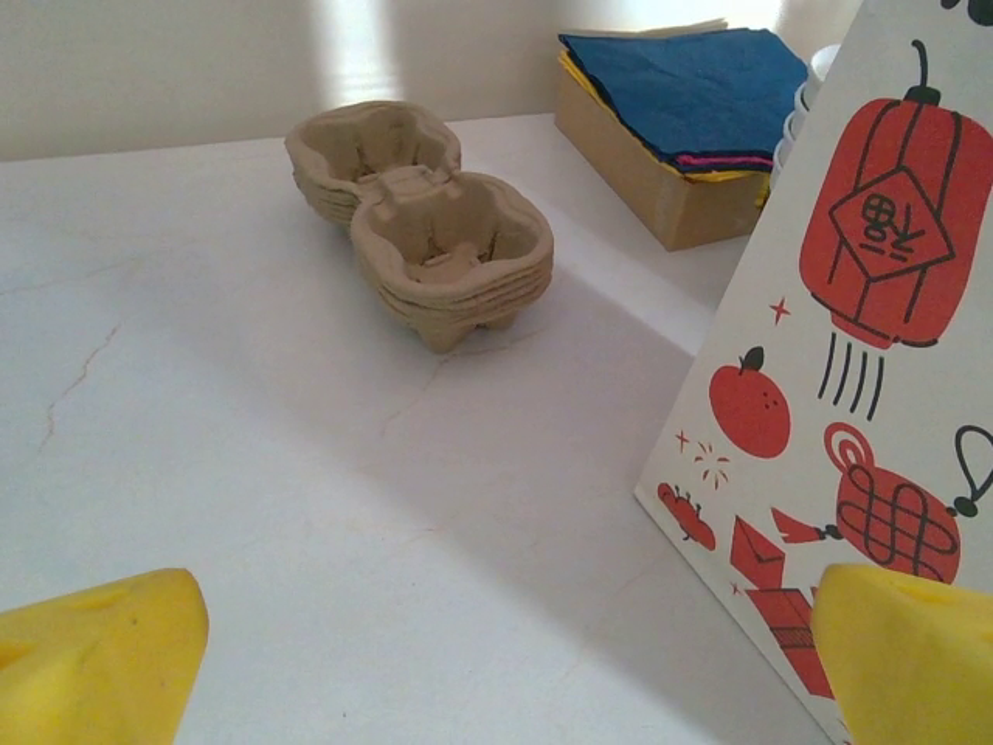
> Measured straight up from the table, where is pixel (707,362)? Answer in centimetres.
about 11.1 cm
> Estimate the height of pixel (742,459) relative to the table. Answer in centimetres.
about 8.9 cm
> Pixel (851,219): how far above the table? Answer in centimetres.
about 18.9 cm
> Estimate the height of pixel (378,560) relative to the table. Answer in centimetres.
about 0.0 cm
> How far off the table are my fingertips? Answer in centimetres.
about 18.6 cm
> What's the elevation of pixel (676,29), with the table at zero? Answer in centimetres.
about 5.9 cm
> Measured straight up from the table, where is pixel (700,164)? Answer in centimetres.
about 7.0 cm
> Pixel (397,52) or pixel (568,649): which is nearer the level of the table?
pixel (568,649)
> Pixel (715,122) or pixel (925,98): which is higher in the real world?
pixel (925,98)
